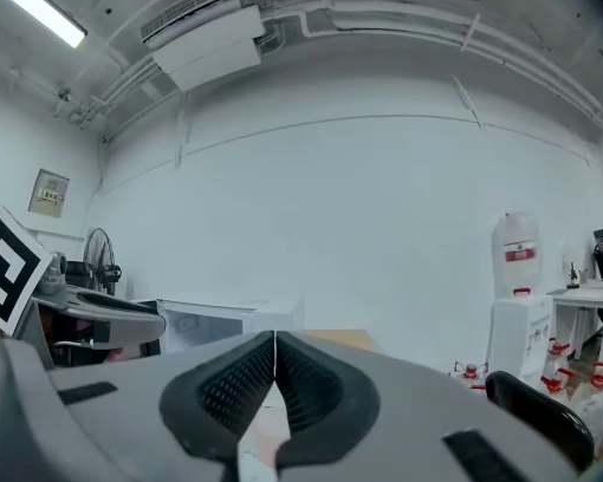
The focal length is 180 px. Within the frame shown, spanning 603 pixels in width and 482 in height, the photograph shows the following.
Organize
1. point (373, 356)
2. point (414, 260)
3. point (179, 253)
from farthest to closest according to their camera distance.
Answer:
point (179, 253) > point (414, 260) > point (373, 356)

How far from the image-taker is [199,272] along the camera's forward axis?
1103 mm

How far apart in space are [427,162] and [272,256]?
1165 millimetres

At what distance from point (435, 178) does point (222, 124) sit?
1.660 metres

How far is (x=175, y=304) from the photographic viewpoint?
0.418 meters

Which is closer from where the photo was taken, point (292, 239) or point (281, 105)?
point (292, 239)

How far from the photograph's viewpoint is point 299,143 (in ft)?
3.754

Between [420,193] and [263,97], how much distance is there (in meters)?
1.442

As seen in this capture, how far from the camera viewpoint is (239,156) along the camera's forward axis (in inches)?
46.94

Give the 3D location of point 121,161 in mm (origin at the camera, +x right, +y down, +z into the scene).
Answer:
(-2196, -1008, 1450)

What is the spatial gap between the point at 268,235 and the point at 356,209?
539 millimetres

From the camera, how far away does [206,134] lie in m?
1.289

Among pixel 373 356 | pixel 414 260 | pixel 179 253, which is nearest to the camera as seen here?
pixel 373 356

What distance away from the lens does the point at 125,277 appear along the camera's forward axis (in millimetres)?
1216

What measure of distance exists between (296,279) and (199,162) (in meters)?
1.198

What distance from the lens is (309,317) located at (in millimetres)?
961

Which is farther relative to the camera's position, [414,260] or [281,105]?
[281,105]

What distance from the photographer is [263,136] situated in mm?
1196

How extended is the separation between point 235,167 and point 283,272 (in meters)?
0.823

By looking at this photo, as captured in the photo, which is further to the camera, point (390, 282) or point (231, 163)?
point (231, 163)

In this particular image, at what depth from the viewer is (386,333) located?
0.884 metres

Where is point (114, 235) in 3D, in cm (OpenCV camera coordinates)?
(-198.5, -5.6, 131.1)

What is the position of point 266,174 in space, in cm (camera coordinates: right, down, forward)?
(-22.8, -44.9, 113.7)
